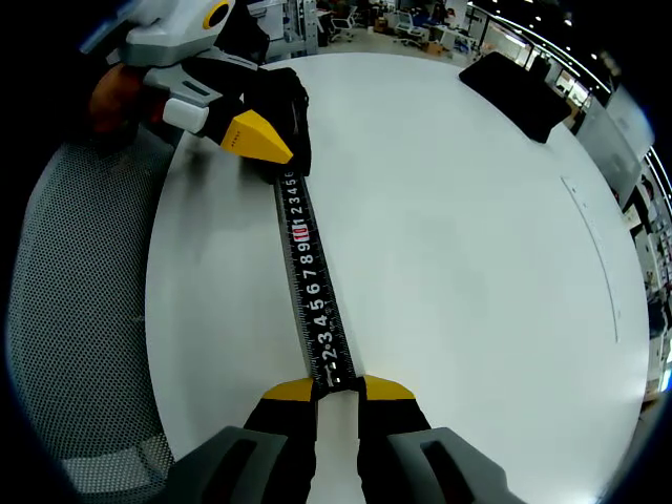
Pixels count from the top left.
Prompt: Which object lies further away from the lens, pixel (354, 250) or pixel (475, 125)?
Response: Comparing how far pixel (354, 250) and pixel (475, 125) are from the camera, the farther is pixel (475, 125).

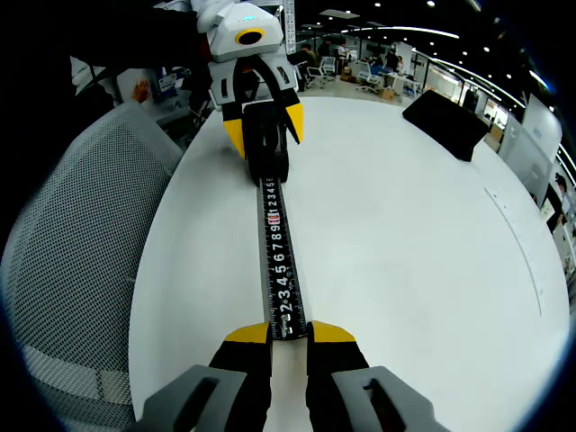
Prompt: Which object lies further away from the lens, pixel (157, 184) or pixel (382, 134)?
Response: Comparing how far pixel (157, 184) and pixel (382, 134) are from the camera, the farther is pixel (382, 134).

